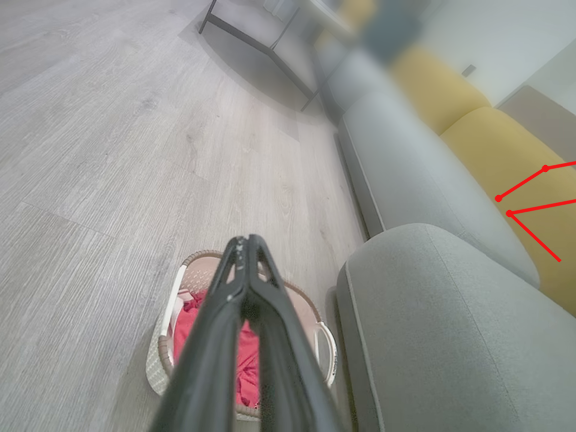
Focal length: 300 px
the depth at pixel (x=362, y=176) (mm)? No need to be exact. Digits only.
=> 1365
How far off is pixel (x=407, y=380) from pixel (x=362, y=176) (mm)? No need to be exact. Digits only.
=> 948
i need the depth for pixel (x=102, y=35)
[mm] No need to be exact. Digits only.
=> 956
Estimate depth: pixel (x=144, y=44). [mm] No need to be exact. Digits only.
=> 1094
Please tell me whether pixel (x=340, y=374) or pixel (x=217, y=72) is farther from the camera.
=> pixel (x=217, y=72)
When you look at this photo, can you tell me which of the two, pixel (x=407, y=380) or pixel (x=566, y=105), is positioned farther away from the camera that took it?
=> pixel (x=566, y=105)
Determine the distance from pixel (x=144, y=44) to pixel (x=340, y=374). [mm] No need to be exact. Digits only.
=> 1339
